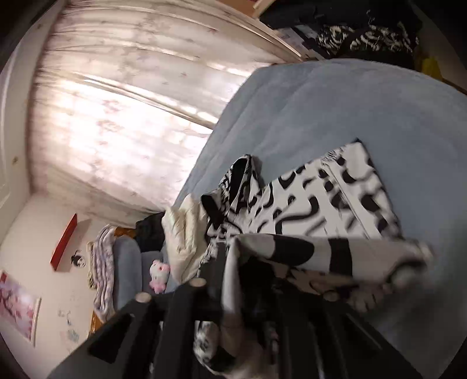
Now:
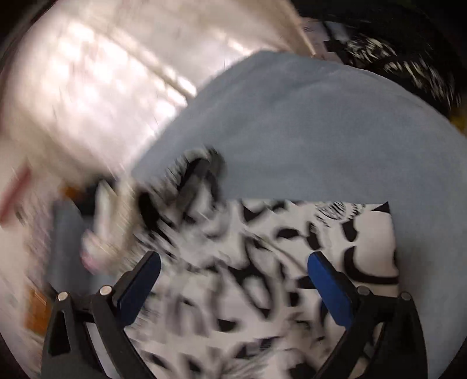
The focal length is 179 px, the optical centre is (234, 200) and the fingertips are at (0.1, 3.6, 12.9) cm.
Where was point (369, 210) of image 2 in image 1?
[348, 146]
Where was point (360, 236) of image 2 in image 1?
[347, 162]
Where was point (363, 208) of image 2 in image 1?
[345, 147]
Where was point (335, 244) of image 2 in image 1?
[335, 172]
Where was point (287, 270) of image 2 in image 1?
[316, 198]
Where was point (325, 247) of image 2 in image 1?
[331, 176]
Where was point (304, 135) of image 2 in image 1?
[304, 123]
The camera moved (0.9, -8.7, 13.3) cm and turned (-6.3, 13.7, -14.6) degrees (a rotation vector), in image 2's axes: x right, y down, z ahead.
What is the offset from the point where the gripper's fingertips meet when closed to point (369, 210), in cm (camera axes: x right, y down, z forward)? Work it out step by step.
Match in image 1: (348, 146)
Lens distortion: too large to triangulate
Depth ≈ 14.9 cm
Right of the camera ≈ 14.3 cm
Down from the camera ≈ 1.1 cm
From the fingertips = (right, down, depth) - fingertips = (14.3, 1.1, 14.9) - (0.1, 3.6, 12.9) = (14.2, -2.5, 2.0) cm
If I closed now, would that point be between the fingertips? no
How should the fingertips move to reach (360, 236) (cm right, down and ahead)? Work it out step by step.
Match in image 1: (347, 162)
Lens distortion: too large to triangulate
Depth ≈ 14.2 cm
Right of the camera ≈ 12.3 cm
Down from the camera ≈ 3.5 cm
From the fingertips = (right, down, depth) - fingertips = (12.3, 3.5, 14.2) - (0.1, 3.6, 12.9) = (12.2, -0.1, 1.3) cm
If I closed now, would that point be between the fingertips? no
